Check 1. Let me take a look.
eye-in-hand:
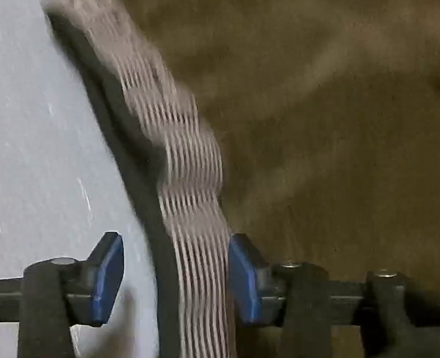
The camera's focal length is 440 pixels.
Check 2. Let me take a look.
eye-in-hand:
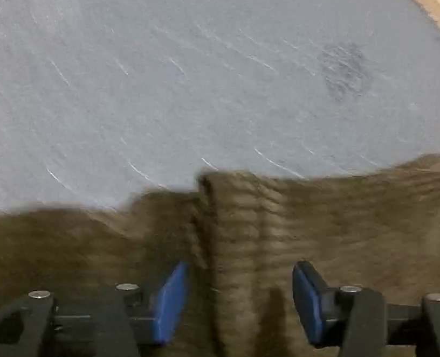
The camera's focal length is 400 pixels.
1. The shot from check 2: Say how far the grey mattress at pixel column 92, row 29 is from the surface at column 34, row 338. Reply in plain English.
approx 244 millimeters
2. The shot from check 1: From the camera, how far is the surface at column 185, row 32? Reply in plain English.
I'd estimate 280 millimeters.
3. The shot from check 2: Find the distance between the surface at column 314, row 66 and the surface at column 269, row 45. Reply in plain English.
Around 48 millimeters.
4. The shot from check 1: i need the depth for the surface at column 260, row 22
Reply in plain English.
About 296 millimeters.
